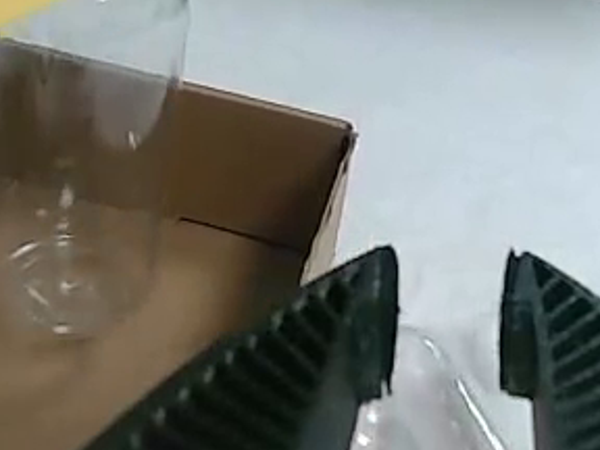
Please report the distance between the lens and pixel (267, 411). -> around 0.104 metres
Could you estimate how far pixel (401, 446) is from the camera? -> around 0.257 metres
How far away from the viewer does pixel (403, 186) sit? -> around 0.334 metres
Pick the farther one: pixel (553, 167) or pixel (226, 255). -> pixel (553, 167)
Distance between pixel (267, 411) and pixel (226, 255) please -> around 0.195 metres
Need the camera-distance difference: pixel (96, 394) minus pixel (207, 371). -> around 0.149 metres
